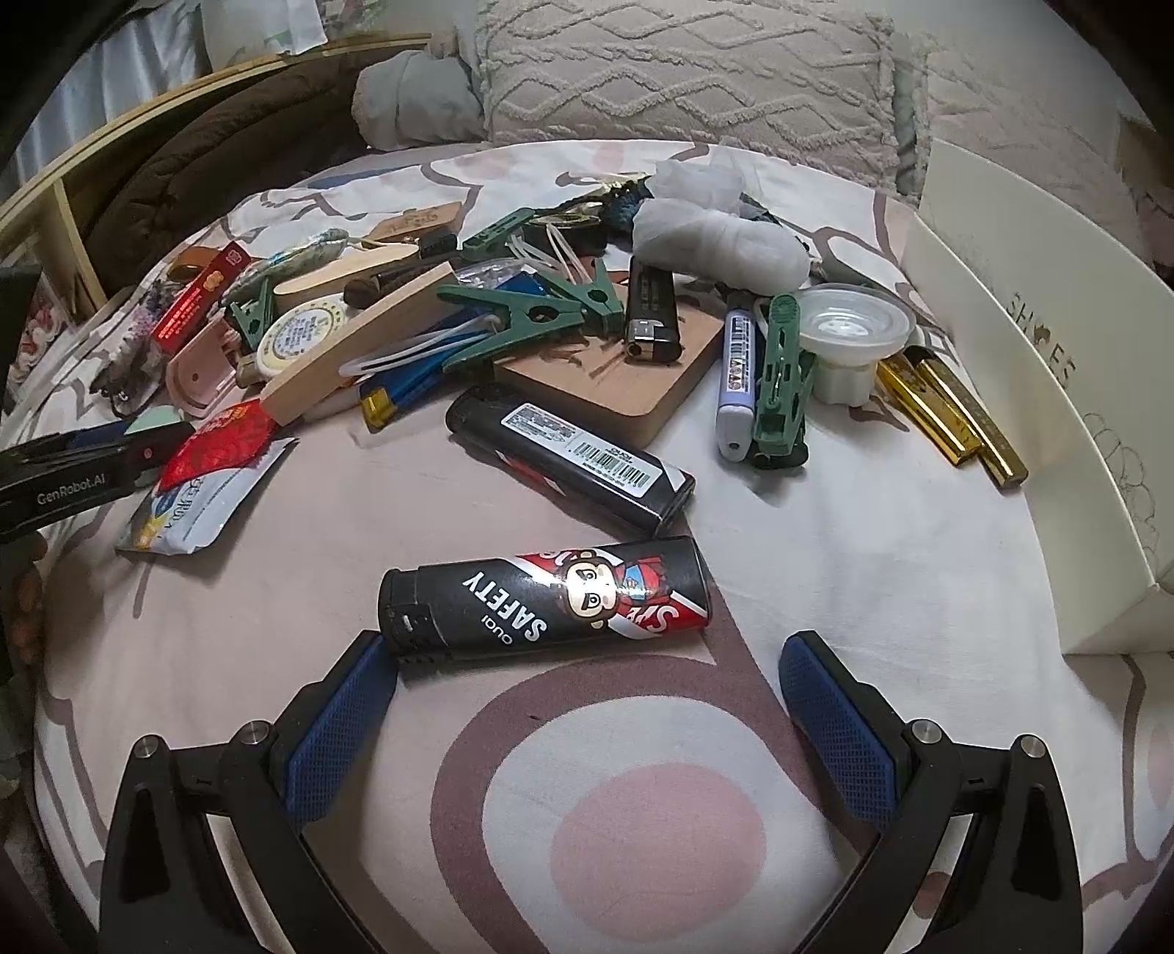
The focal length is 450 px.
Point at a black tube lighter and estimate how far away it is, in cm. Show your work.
Position in the image: (633, 591)
Opposite edges: (537, 553), (548, 647)
Apparent size = sqrt((548 - 537)**2 + (647 - 553)**2) = 95 px
True size ~ 2.2 cm
Depth = focal length * true size / apparent size = 450 * 2.2 / 95 = 10.4 cm
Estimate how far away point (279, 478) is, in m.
0.140
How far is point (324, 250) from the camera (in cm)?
20.2
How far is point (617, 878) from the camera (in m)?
0.069
